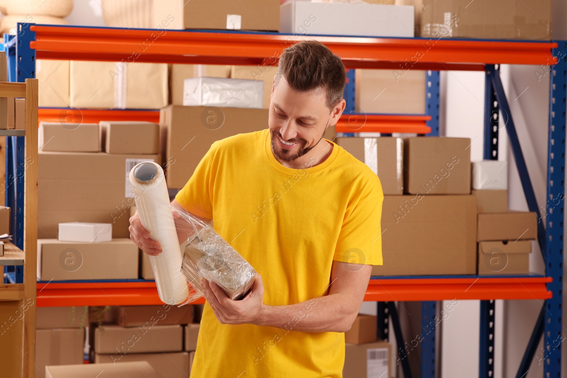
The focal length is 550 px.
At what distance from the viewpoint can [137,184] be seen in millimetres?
1179

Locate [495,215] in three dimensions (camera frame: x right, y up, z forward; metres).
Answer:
(1.00, -0.12, 2.61)

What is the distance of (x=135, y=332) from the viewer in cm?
288

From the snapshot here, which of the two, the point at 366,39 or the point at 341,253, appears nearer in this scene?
the point at 341,253

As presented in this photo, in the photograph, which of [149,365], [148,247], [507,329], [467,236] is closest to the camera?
[148,247]

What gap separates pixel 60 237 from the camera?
239cm

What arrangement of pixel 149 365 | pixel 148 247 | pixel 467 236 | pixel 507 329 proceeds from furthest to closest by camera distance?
1. pixel 507 329
2. pixel 467 236
3. pixel 149 365
4. pixel 148 247

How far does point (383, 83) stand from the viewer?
3662 mm

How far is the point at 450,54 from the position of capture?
8.23ft

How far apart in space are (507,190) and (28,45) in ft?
7.65

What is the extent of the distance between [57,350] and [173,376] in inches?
24.0

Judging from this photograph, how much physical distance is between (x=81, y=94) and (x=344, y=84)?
8.66ft

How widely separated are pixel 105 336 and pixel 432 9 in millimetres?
2267

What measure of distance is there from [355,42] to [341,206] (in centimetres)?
127

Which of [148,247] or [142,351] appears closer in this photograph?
[148,247]

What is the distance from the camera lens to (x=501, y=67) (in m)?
3.20

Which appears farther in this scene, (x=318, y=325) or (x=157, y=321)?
(x=157, y=321)

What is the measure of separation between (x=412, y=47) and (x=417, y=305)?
6.12 ft

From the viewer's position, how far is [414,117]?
145 inches

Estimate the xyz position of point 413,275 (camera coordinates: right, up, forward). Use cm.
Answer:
(61, -40, 259)

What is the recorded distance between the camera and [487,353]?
3.08 metres

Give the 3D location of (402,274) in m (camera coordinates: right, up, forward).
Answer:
(0.55, -0.40, 2.58)

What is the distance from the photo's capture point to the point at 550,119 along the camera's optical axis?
8.48 ft
